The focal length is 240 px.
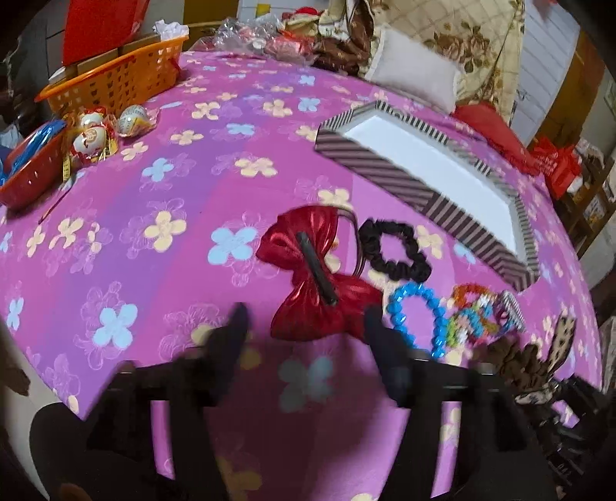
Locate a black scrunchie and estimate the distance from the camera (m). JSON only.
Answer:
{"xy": [395, 251], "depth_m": 0.206}

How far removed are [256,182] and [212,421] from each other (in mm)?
205

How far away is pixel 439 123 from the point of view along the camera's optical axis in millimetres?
460

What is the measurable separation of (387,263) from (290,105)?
0.299 meters

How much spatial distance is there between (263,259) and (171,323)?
82 mm

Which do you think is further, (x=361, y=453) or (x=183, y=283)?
(x=183, y=283)

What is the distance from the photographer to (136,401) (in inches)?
2.01

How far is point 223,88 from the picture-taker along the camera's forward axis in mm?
371

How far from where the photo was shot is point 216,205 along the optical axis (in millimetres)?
198

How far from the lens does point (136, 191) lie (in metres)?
0.191

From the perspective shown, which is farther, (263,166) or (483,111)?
(483,111)

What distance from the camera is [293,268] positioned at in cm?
16.7

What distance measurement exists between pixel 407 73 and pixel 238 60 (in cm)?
64.0

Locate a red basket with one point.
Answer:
(31, 170)

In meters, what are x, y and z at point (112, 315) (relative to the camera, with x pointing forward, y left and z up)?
(0.125, 0.138, -0.046)

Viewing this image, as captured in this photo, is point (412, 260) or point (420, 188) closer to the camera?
point (412, 260)

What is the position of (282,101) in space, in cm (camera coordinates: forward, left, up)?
(32.1, 3.6, 23.9)

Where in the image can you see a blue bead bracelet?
(418, 318)

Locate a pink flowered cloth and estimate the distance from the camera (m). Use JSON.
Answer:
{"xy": [162, 200], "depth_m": 0.190}

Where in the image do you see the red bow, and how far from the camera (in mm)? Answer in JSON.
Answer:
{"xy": [312, 278], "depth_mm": 152}

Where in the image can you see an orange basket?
(116, 83)

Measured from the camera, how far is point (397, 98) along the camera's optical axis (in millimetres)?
518

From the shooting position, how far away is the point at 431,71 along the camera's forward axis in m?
0.671
